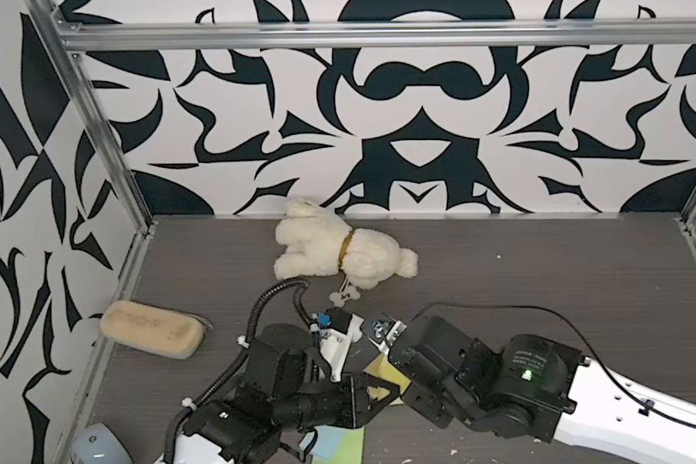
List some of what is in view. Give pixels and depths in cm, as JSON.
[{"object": "cream plush teddy bear", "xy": [311, 239], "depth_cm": 105.3}, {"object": "beige oval sponge", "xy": [171, 332], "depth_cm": 99.0}]
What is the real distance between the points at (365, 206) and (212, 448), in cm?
78.1
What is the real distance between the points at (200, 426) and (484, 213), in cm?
83.9
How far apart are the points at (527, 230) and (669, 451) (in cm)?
83.4
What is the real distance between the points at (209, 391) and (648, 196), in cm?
98.5
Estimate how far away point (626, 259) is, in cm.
118.2
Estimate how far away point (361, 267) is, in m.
1.029
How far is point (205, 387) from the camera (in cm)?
62.7
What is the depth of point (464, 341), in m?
0.532
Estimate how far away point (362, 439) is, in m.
0.910
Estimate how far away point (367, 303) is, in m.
1.085
